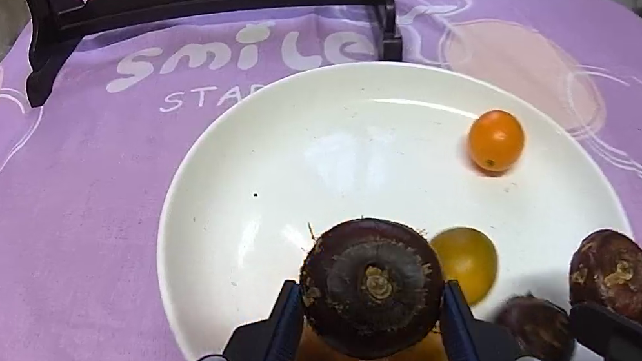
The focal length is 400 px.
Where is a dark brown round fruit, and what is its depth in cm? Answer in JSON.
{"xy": [370, 274], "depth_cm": 11.1}
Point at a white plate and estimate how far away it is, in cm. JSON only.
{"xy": [327, 146], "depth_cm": 25.0}
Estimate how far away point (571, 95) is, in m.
0.31
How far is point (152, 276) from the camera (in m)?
0.19
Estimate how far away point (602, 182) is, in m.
0.22
